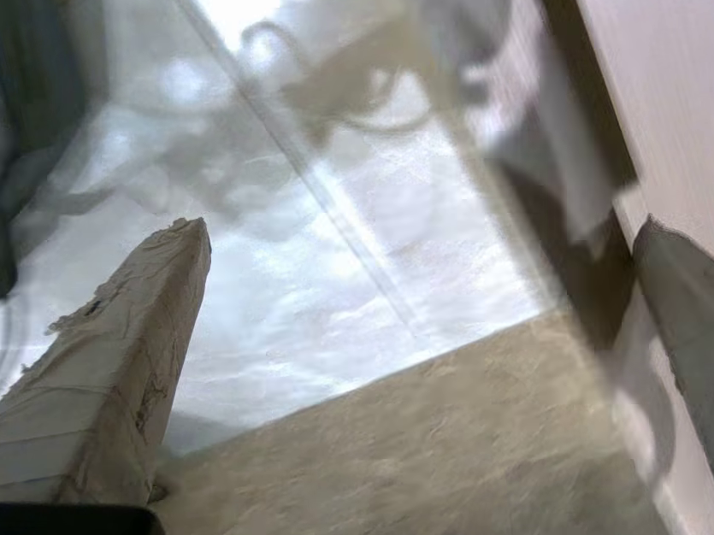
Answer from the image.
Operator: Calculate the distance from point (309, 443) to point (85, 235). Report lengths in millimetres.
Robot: Around 398 millimetres, point to point.
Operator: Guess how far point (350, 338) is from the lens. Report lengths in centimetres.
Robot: That's 73.0 centimetres.
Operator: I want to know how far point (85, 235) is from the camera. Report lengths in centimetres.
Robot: Approximately 63.4 centimetres.
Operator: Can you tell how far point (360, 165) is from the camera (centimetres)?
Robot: Point (360, 165) sits about 58.5 centimetres away.
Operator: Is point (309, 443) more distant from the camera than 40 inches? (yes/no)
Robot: no
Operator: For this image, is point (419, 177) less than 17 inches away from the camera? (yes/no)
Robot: no
